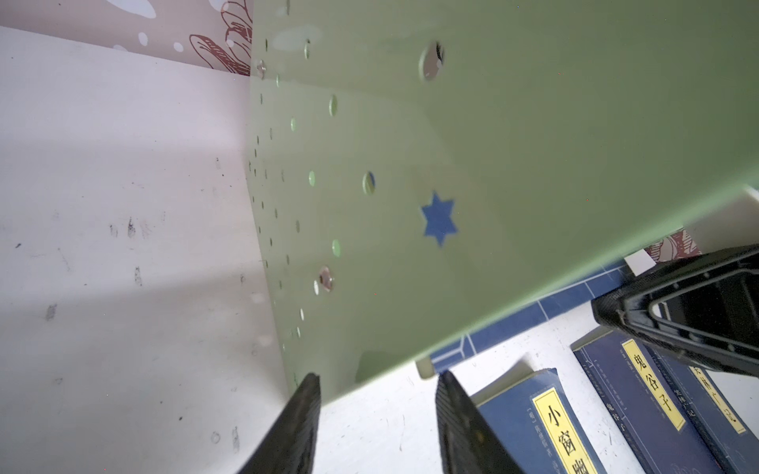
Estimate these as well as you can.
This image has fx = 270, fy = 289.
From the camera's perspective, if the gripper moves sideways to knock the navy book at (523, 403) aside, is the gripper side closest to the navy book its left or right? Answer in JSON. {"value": "right"}
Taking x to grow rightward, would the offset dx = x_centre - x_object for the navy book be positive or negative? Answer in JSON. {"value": "negative"}
